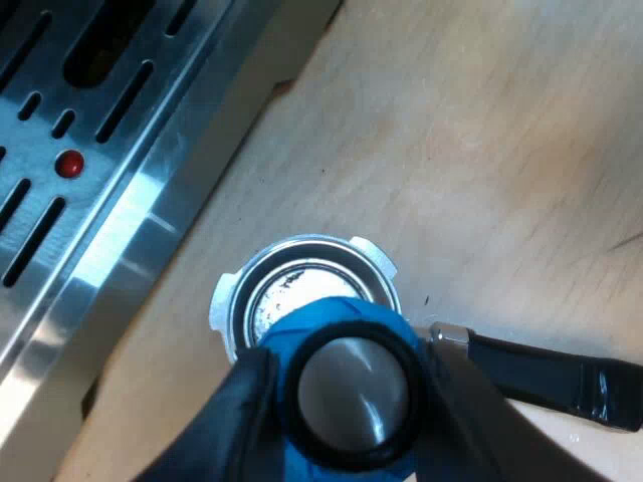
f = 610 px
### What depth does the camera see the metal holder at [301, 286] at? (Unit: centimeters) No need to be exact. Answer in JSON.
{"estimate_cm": 22}

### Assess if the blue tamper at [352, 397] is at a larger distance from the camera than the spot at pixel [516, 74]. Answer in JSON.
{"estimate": false}

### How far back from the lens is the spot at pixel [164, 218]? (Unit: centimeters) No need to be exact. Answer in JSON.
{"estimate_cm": 23}

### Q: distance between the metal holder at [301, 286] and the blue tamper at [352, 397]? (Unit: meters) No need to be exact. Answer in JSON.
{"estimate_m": 0.12}

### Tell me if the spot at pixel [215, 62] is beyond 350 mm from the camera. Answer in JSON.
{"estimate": false}

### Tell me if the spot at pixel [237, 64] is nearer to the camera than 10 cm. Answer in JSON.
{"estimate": false}

